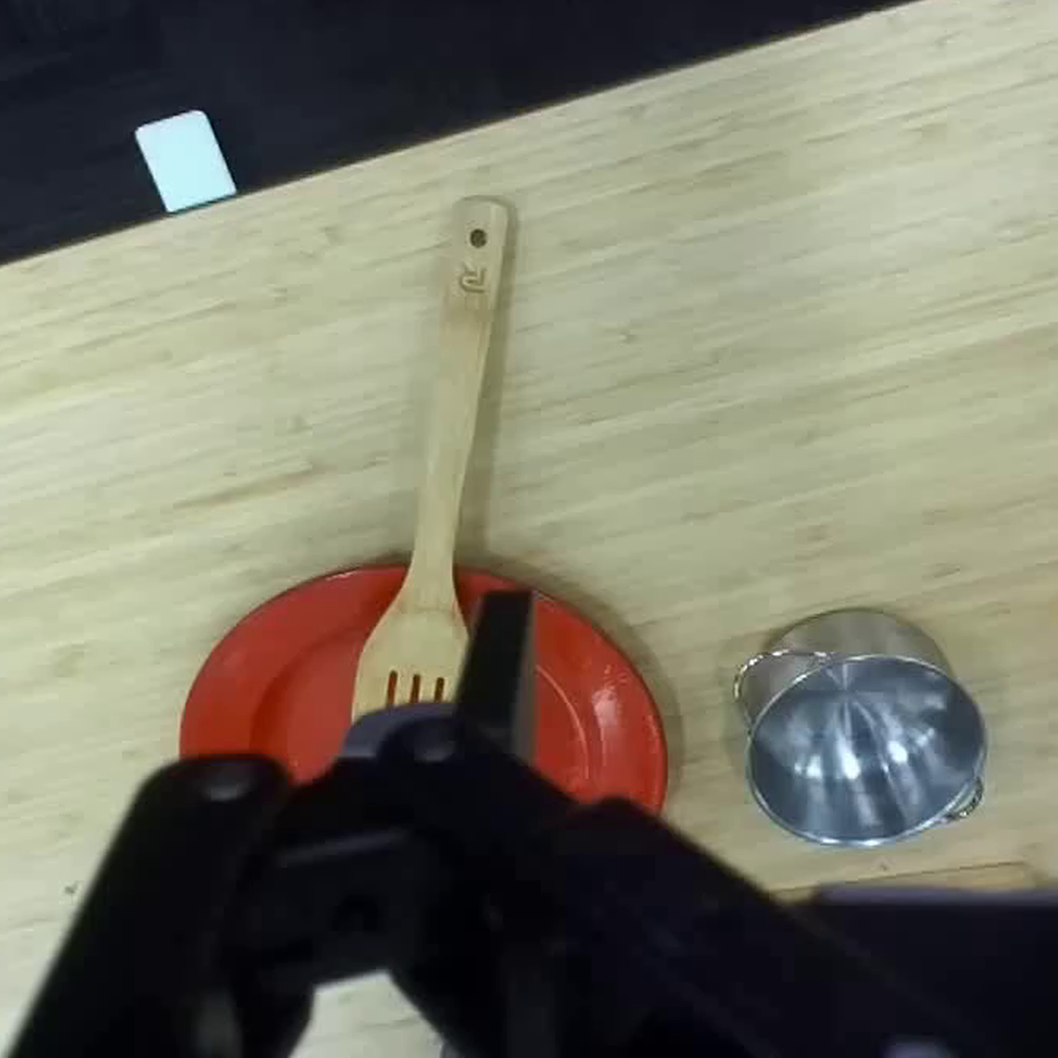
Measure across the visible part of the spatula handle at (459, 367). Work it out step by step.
Actual size ≈ 19.2 cm
Endpoints: (426, 603), (483, 198)
Apparent size = √((483 - 426)² + (603 - 198)²) = 409 px
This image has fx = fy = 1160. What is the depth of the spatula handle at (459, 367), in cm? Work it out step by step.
Distance = focal length × actual size / apparent size = 1160 × 19.2 / 409 = 54.5 cm
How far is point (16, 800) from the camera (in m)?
0.656
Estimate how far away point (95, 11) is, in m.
1.193
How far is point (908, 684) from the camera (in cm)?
59.1
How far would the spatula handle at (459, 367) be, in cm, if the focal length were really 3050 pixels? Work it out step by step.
Distance = focal length × actual size / apparent size = 3050 × 19.2 / 409 = 143.2 cm
